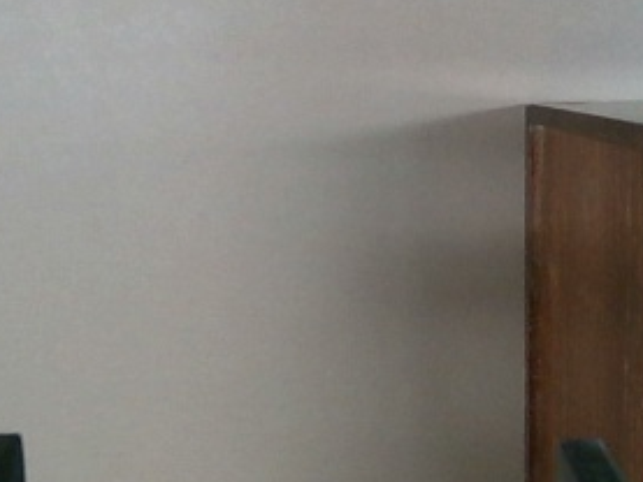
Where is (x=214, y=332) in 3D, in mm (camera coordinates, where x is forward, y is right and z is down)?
(586, -68, 57)

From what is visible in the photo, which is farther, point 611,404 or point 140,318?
point 140,318

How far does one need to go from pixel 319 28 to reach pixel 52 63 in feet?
0.547

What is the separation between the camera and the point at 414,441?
0.600 m

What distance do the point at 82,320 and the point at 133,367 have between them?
44 millimetres

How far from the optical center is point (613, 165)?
401 mm

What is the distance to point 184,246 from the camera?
1.888ft

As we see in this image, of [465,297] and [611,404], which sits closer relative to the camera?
[611,404]

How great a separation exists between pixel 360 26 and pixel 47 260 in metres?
0.246

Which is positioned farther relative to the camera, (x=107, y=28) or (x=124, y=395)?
(x=124, y=395)

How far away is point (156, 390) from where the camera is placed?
59.2 centimetres

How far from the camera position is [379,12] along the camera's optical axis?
549mm

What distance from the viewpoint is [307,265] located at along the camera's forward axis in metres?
0.578

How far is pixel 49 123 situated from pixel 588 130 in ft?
1.067

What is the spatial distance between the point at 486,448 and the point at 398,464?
59mm

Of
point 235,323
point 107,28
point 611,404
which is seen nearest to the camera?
point 611,404

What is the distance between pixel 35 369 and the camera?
1.933 feet

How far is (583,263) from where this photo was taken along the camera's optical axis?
1.483 ft

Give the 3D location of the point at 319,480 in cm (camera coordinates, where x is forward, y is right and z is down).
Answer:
(60.5, -0.1, 15.5)

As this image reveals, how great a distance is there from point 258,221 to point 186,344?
9.2 cm

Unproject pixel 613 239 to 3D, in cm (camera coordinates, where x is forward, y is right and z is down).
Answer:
(40.5, 13.2, -0.1)

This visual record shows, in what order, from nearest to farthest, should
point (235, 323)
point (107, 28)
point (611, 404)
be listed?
point (611, 404) < point (107, 28) < point (235, 323)

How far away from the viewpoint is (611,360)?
16.40 inches
